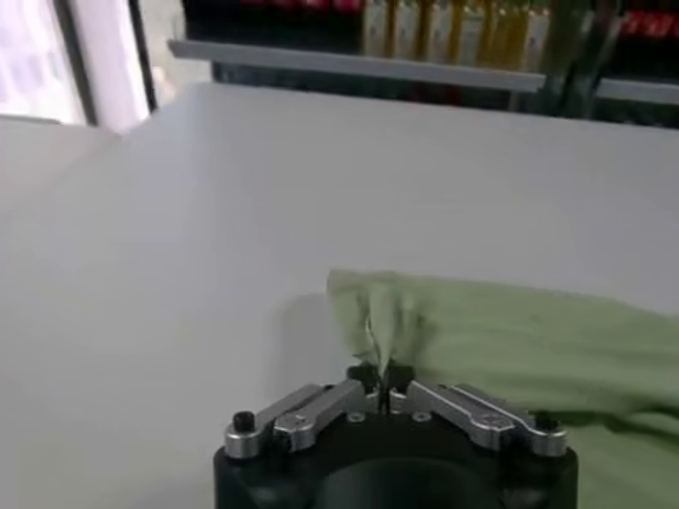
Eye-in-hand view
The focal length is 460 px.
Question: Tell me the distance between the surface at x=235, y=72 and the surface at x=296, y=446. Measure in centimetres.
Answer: Roughly 138.0cm

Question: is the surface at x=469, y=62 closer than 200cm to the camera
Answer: Yep

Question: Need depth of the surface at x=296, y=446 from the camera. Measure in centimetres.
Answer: Roughly 15.8cm

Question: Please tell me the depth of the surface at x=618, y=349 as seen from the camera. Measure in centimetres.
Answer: Roughly 26.4cm

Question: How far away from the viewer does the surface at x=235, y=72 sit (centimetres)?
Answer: Roughly 136.4cm

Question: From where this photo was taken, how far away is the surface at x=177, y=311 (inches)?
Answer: Roughly 11.2in

